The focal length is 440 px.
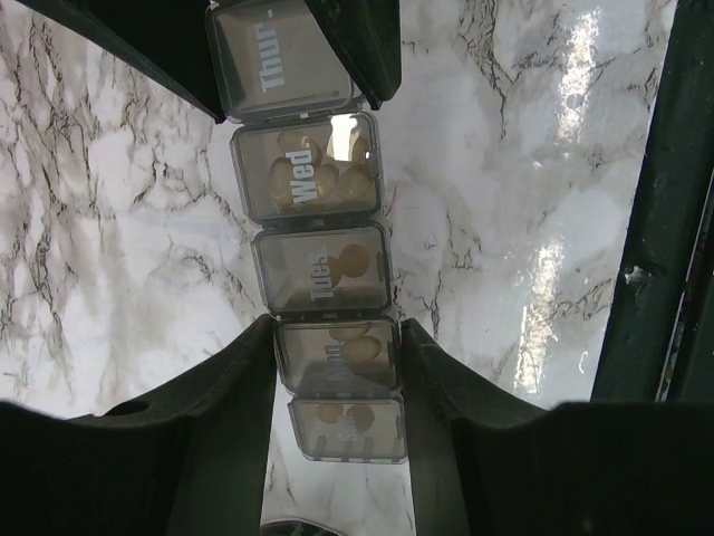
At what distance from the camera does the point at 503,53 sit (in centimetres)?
19.2

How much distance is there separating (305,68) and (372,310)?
0.068m

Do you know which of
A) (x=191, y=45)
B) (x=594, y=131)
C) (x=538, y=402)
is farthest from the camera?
(x=538, y=402)

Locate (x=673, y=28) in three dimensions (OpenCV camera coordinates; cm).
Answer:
(13.1, -10.2, 18.1)

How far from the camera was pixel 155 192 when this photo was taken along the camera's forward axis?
0.232 meters

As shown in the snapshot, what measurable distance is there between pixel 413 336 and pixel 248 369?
0.151 ft

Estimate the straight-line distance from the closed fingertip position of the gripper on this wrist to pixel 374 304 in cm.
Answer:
2.5

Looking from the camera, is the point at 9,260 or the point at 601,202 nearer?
the point at 601,202

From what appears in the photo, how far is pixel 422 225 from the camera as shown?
210 millimetres

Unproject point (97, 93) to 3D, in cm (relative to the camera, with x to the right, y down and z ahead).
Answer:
(-13.9, -9.5, 22.9)

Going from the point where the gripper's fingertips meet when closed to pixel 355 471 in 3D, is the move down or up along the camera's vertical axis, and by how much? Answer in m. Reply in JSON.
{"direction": "down", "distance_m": 0.089}

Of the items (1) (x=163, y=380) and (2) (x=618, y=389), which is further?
(1) (x=163, y=380)

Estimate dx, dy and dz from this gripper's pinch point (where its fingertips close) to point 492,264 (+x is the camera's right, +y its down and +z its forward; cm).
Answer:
(6.9, -2.3, 5.7)

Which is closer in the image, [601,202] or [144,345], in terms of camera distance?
[601,202]

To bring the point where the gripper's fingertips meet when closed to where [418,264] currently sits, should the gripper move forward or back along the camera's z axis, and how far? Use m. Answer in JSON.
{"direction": "forward", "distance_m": 0.064}

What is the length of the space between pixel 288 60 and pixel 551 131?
13.3 centimetres

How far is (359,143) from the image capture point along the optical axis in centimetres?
11.6

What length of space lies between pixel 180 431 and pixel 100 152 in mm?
220

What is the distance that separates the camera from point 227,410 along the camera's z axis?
0.090 m

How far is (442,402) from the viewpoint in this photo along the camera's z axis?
0.078 metres

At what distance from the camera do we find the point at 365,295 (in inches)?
5.01

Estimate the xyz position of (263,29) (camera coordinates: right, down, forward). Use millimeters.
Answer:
(-24, -61, 108)

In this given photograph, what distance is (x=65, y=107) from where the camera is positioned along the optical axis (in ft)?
0.767

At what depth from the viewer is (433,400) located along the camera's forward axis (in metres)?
0.081

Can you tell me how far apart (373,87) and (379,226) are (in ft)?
0.120

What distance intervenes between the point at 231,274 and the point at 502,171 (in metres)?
0.145

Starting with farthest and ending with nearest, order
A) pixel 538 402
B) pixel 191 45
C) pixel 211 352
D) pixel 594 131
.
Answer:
pixel 211 352 → pixel 538 402 → pixel 594 131 → pixel 191 45
